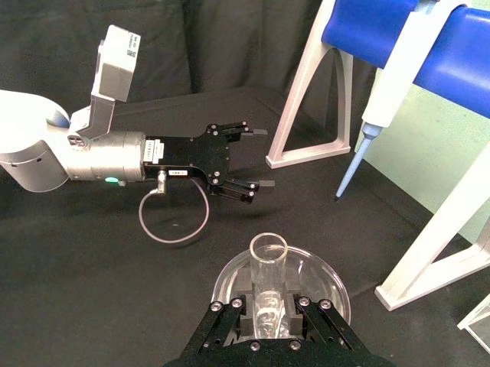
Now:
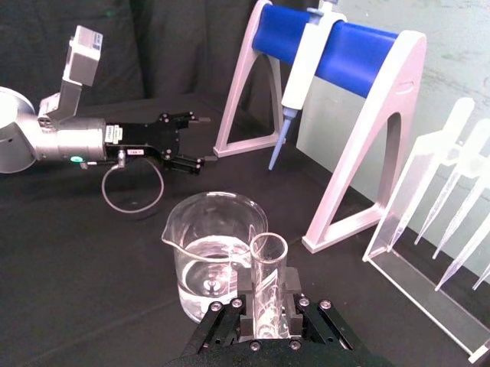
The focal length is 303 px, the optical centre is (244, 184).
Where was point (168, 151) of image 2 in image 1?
[216, 173]
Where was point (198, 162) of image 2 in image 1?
[252, 188]
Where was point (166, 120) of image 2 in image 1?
[215, 132]
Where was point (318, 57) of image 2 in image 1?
[422, 59]
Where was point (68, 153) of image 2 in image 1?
[102, 174]
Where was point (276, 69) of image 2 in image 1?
[348, 65]
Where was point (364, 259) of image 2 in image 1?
[460, 326]
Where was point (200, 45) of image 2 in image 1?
[254, 33]
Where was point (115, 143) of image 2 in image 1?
[155, 162]
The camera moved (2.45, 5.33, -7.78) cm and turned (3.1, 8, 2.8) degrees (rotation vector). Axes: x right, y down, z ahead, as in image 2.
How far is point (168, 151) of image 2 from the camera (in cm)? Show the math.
Same point in image 1: (216, 173)
Lens distortion: small
Corrected for the turn = (216, 173) rotated by (-3.1, -8, -2.8) degrees = (172, 192)
Shift in y = 192 − 151 = 41 px
Pixels from centre = 192 − 184 = 8 px
Depth = (focal length × move down − pixels from centre × move ahead) ÷ shift = (303 × 5.33 − 8 × (-7.78)) ÷ 41 = (1614.99 − (-62.24)) ÷ 41 = 1677.23 ÷ 41 = 40.9 cm
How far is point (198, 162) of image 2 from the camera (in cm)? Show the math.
Same point in image 1: (252, 188)
Lens distortion: small
Corrected for the turn = (252, 188) rotated by (-3.1, -8, -2.8) degrees = (210, 205)
Shift in y = 205 − 162 = 43 px
Pixels from centre = 205 − 184 = 21 px
Depth = (focal length × move down − pixels from centre × move ahead) ÷ shift = (303 × 5.33 − 21 × (-7.78)) ÷ 43 = (1614.99 − (-163.38)) ÷ 43 = 1778.37 ÷ 43 = 41.4 cm
